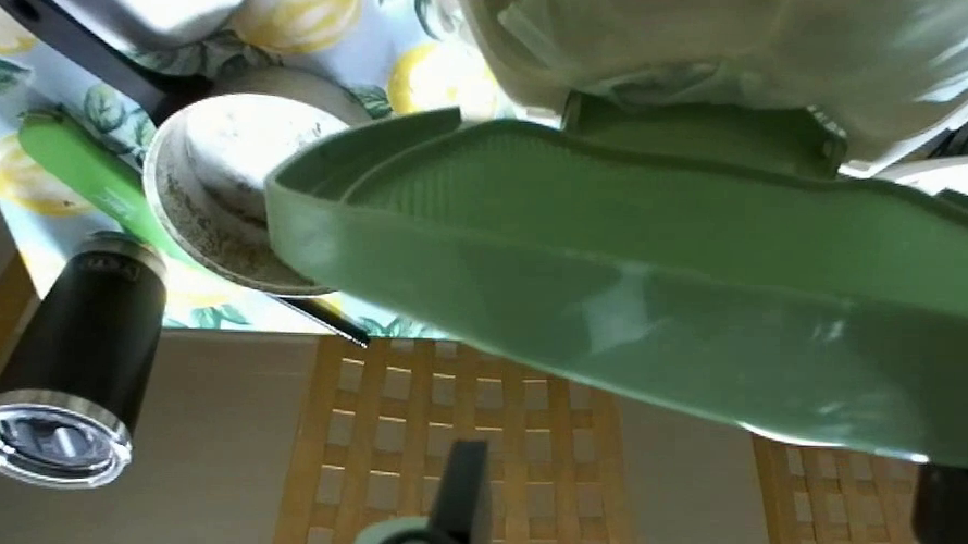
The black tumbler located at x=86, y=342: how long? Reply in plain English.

Probably 19 cm.

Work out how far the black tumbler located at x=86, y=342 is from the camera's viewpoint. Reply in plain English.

It's 55 cm away.

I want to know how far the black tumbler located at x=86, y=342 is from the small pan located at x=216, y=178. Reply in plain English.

About 15 cm, straight-line.

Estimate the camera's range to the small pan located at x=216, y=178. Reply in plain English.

Roughly 58 cm from the viewpoint.

